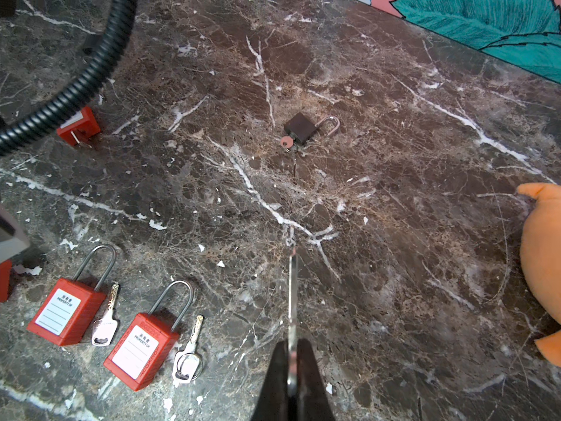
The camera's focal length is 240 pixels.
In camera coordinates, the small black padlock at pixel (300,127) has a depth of 30 centimetres.
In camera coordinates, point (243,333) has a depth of 23 centimetres.
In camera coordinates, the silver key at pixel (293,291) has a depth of 23 centimetres.
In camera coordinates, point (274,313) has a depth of 23 centimetres.
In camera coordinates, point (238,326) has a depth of 23 centimetres.
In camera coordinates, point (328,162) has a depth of 29 centimetres.
